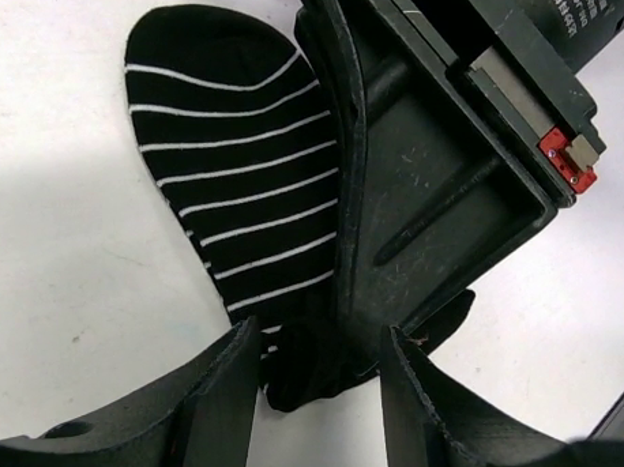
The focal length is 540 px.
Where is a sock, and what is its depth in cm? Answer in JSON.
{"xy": [230, 117], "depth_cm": 18.8}
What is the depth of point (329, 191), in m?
0.20
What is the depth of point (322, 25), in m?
0.16
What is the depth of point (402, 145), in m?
0.16
